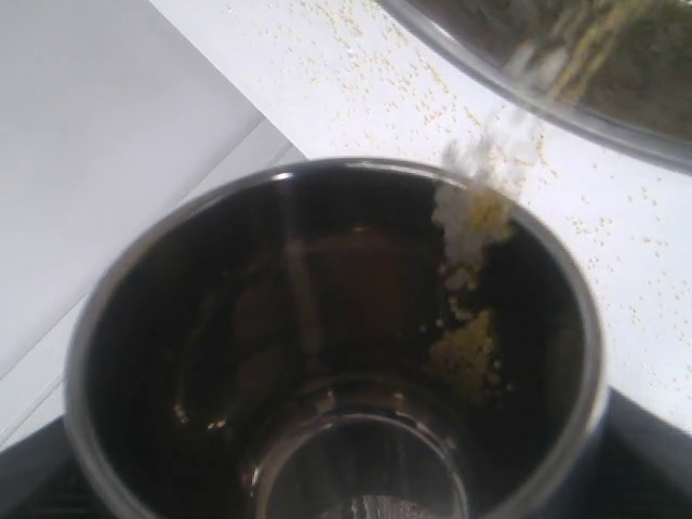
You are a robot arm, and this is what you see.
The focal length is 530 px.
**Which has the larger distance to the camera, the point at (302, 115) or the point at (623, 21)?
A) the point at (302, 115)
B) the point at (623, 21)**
A)

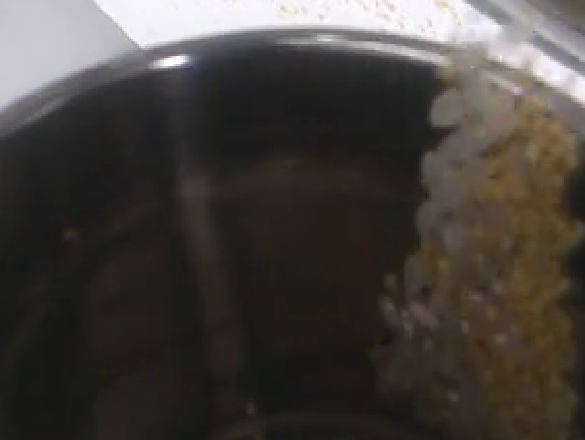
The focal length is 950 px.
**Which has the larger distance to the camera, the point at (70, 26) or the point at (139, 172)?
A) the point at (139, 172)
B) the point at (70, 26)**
B)

